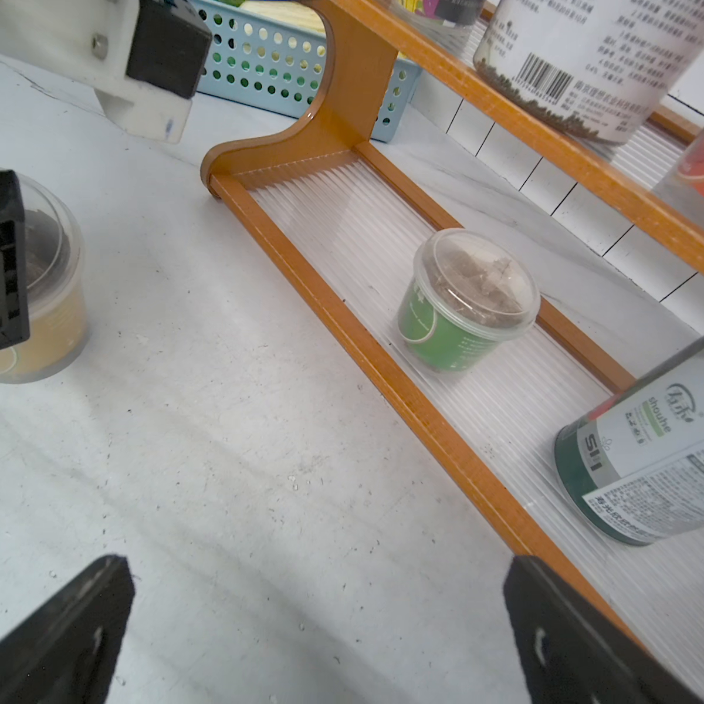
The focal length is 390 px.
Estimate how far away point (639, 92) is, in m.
0.161
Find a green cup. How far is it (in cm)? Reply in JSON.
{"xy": [473, 299], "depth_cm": 22.7}
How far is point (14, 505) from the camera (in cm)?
18.5
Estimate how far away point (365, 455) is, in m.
0.244
